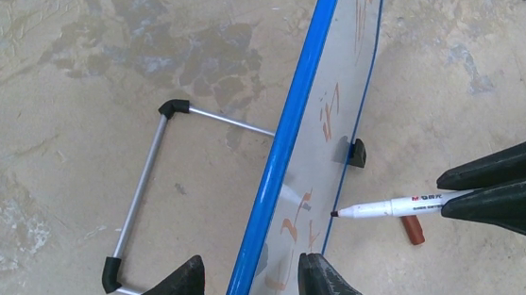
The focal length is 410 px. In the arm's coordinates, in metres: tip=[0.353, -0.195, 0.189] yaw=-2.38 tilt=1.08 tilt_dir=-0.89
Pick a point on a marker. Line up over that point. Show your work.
Marker: pixel (416, 204)
Spot straight below the gripper: (258, 261)
Gap right in the image ≈ 0.084 m
Gap up in the image ≈ 0.032 m
Image right, in the arm's axes = (cos(yaw), sin(yaw)) = (cos(-2.38), sin(-2.38)) = (-0.724, -0.690)
Image up, in the arm's axes = (-sin(yaw), cos(yaw)) = (0.690, -0.724)
Move = gap right × image right + gap up × image up = 0.084 × (-0.724, -0.690) + 0.032 × (0.690, -0.724) = (-0.039, -0.081) m
Goal = tip + move = (0.353, -0.195) + (-0.039, -0.081) = (0.314, -0.276) m
Length of the move = √((-0.039)² + (-0.081)²) = 0.090 m
Lined up already (within 0.02 m)? 0.090 ≥ 0.02, so no
